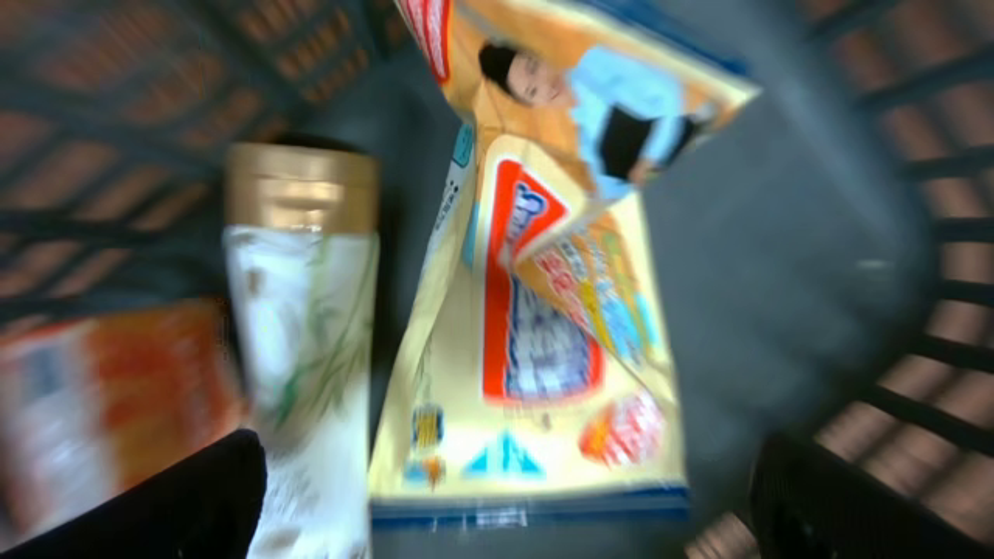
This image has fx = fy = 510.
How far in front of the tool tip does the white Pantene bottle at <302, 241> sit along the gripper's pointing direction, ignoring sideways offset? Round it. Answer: 7 cm.
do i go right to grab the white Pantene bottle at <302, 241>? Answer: No.
